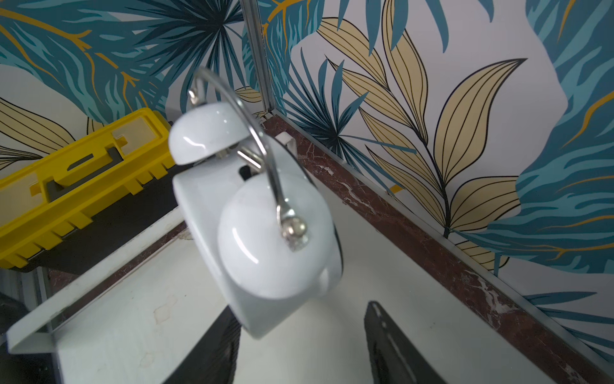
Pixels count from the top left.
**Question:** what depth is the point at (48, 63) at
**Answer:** The depth is 39.5 cm.

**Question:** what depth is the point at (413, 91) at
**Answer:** The depth is 38.5 cm.

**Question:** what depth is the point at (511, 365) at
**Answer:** The depth is 11.7 cm.

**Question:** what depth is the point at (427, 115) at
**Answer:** The depth is 39.1 cm.

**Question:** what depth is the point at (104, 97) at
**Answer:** The depth is 47.7 cm.

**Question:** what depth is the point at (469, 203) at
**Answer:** The depth is 42.2 cm.

